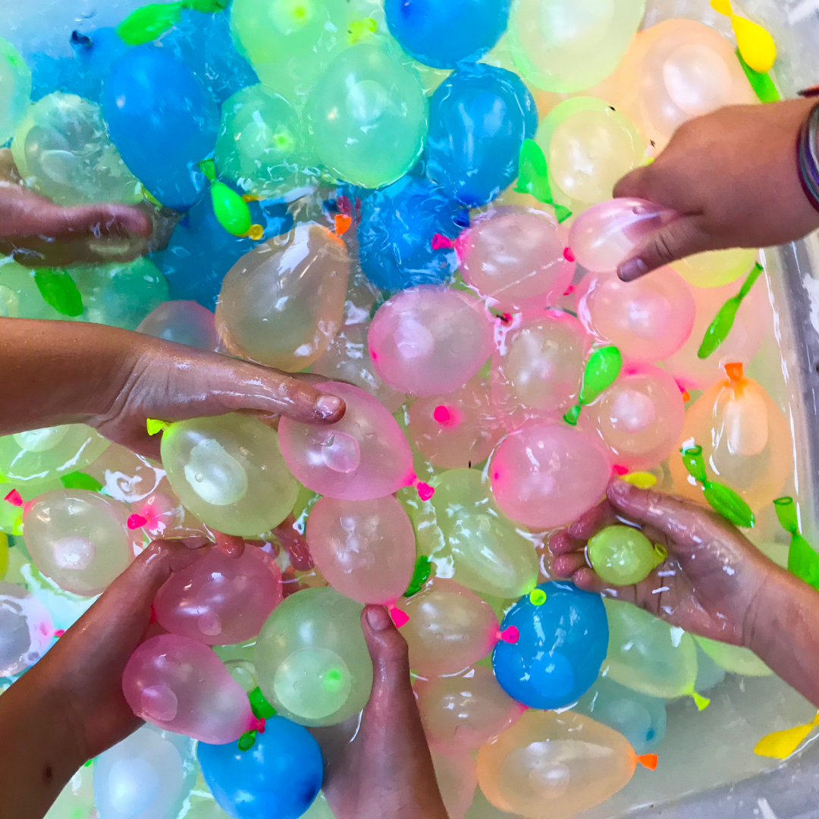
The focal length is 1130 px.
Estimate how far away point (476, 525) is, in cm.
58.2
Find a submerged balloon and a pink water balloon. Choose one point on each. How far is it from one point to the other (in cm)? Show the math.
Submerged balloon: at (285, 299), depth ≈ 55.2 cm
Pink water balloon: at (349, 450), depth ≈ 52.1 cm
Gap in the image plane ≈ 8.0 cm
Depth gap = 55.2 - 52.1 = 3.1 cm
Straight-line distance = √(gap in the image plane² + depth gap²) = √(8.0² + 3.1²) = 8.6 cm
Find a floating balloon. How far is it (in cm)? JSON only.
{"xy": [160, 123], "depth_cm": 56.1}
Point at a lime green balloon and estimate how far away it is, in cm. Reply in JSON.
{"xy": [368, 116], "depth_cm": 55.8}
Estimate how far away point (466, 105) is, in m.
0.578
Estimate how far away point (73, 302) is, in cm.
59.9
